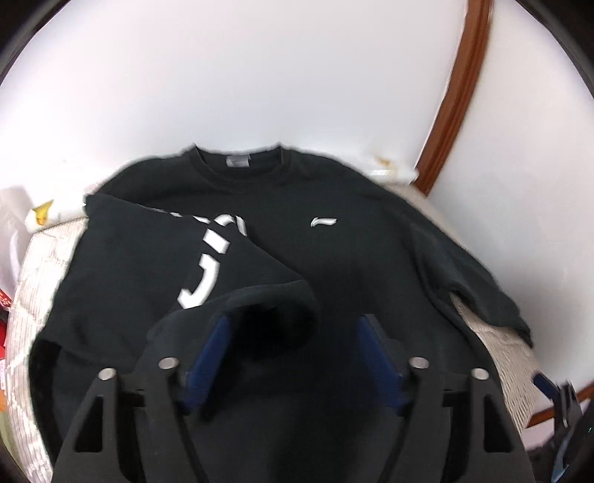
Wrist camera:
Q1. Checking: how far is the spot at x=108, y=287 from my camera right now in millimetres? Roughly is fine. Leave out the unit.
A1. 191

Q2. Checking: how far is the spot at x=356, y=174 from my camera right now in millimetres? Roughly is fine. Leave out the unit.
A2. 420

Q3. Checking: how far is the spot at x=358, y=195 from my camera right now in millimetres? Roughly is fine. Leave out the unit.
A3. 398

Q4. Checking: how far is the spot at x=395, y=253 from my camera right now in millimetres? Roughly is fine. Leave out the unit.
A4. 323

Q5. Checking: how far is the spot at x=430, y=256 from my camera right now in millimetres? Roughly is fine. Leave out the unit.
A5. 300

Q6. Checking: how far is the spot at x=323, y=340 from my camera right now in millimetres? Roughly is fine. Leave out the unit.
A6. 214

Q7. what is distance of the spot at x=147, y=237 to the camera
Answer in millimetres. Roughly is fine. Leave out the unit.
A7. 244

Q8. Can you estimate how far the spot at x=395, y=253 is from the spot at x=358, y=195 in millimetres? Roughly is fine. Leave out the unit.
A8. 136

